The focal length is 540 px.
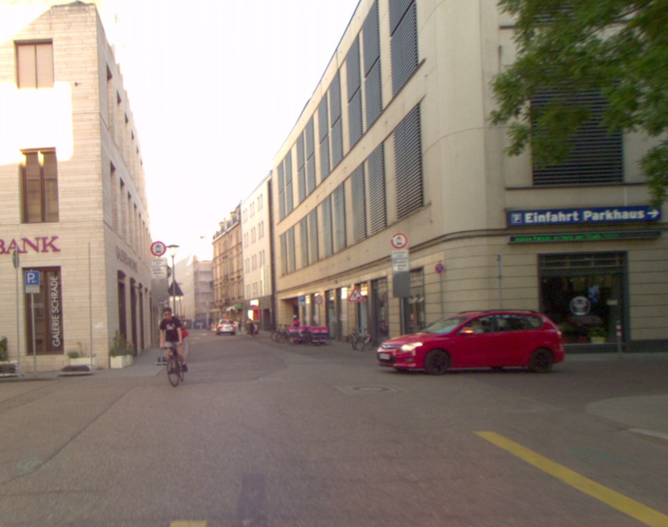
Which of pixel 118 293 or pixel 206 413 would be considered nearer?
pixel 206 413

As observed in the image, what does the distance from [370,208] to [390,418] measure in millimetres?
22465

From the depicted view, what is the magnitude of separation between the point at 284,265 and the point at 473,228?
35.9 meters

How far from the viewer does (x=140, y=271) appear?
26.6 meters

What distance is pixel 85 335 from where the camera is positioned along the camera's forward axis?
657 inches

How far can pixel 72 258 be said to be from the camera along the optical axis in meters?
16.8

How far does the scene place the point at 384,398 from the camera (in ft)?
31.0

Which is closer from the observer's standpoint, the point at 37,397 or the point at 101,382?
the point at 37,397

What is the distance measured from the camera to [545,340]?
557 inches

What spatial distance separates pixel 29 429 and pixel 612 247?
63.5 feet

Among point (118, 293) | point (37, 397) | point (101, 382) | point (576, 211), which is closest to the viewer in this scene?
point (37, 397)

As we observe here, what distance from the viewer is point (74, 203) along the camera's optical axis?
55.9ft

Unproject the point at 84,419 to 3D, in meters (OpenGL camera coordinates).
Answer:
(-4.29, -2.64, -8.37)

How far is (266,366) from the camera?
15.1 metres

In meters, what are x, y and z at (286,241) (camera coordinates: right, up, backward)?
(-5.08, 2.04, -52.45)

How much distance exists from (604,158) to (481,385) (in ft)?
46.7

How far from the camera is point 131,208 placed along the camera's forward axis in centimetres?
2497

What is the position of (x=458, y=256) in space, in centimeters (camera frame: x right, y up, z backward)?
(389, 16, -2004)

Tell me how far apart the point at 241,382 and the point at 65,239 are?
948 cm

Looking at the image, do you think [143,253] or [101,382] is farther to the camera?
[143,253]

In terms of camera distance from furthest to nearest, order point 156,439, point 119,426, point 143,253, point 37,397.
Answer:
1. point 143,253
2. point 37,397
3. point 119,426
4. point 156,439

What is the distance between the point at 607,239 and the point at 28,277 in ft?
61.2

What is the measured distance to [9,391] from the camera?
1188 cm
